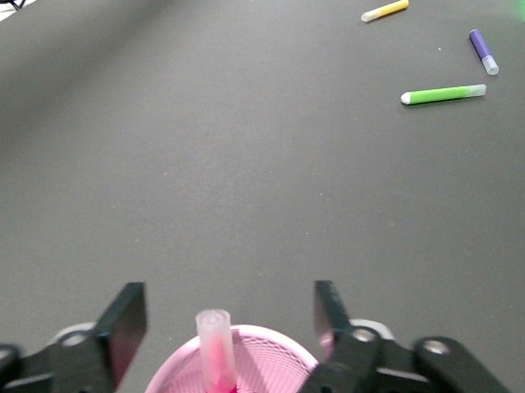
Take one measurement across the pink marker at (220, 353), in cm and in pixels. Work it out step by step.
Actual span ≈ 1.5 cm
Endpoints: (201, 356), (232, 352)
Apparent span = sqrt((232 - 201)^2 + (356 - 352)^2) = 31 px
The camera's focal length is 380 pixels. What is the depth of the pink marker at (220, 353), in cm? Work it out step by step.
Depth = focal length * actual span / apparent span = 380 * 1.5 / 31 = 18.4 cm
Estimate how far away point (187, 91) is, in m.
0.480
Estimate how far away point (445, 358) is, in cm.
9.8
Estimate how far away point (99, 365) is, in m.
0.094
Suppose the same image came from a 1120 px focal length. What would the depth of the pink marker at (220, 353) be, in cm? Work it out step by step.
Depth = focal length * actual span / apparent span = 1120 * 1.5 / 31 = 54.2 cm
